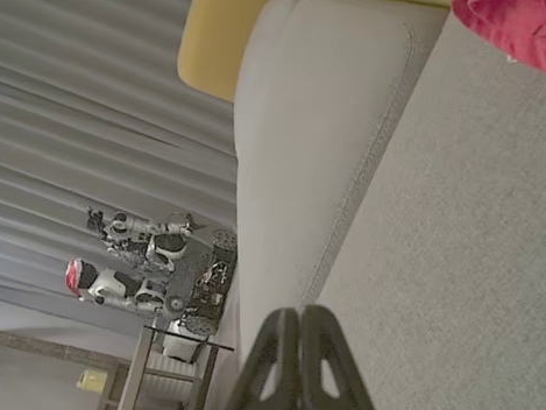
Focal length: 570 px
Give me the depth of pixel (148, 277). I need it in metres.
Approximately 3.899 m.
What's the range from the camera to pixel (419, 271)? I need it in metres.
Approximately 0.294 m.
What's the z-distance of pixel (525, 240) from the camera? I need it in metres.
Approximately 0.222 m.
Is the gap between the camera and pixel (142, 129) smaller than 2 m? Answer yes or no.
No.
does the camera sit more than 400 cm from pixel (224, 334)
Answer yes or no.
No.
